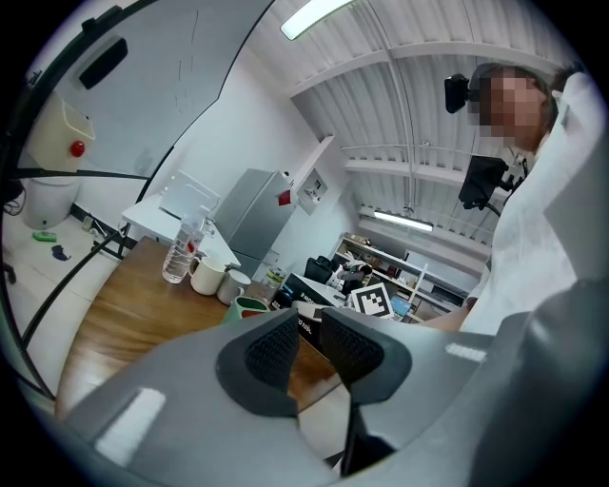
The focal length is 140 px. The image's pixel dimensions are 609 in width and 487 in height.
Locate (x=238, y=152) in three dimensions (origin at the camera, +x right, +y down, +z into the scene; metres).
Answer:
(-0.823, -1.095, 1.495)

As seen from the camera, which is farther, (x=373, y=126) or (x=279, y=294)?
(x=373, y=126)

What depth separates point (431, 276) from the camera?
2.389 meters

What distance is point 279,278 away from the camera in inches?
18.29

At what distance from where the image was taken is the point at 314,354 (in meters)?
0.400

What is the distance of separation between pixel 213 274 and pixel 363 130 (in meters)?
2.660

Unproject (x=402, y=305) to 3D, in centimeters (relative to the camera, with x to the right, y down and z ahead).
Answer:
(156.2, 102.8, 194.2)

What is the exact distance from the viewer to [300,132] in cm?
196.8

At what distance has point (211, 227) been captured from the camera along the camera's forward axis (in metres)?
1.106

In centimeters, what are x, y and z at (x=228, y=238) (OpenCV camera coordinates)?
(-68.7, -3.4, 119.3)

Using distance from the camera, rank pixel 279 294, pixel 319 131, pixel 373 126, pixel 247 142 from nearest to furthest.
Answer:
1. pixel 279 294
2. pixel 247 142
3. pixel 373 126
4. pixel 319 131

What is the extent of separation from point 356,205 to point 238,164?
3061 millimetres

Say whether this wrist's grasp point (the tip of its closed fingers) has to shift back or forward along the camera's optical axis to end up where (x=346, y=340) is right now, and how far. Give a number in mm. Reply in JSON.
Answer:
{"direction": "back", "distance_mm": 32}

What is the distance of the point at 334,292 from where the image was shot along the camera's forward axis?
0.750m

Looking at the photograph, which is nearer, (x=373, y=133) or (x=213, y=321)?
(x=213, y=321)

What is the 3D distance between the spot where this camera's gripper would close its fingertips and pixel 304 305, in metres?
0.178

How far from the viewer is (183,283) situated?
339 mm

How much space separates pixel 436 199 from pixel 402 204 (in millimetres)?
804

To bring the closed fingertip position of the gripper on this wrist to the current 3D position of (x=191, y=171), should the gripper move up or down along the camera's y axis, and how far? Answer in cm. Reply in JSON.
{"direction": "up", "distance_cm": 82.4}

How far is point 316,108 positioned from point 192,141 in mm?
1967

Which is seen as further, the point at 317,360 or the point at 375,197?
the point at 375,197

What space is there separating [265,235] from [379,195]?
2944mm

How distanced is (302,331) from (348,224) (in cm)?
350.0

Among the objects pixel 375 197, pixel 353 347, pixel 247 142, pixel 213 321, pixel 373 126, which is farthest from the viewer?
pixel 375 197

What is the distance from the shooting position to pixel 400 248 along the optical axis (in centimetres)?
357.2

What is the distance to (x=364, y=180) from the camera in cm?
295.9

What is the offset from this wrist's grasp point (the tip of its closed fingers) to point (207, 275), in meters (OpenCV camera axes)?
(-0.286, 0.042, 0.248)
